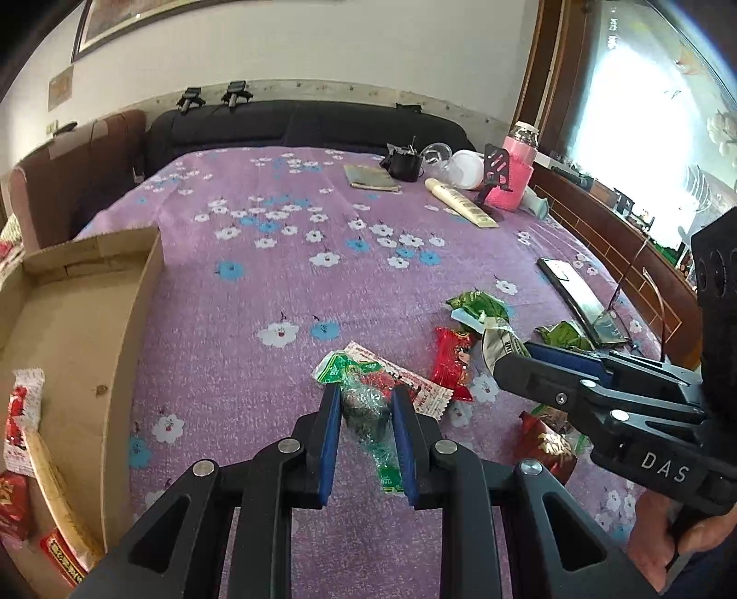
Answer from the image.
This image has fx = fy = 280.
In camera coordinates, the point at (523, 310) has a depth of twenty-five centimetres.
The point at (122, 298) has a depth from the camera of seventeen centimetres.
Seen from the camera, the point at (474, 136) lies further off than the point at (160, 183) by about one hundred ten centimetres.
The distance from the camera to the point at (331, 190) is thirty-eight centimetres.
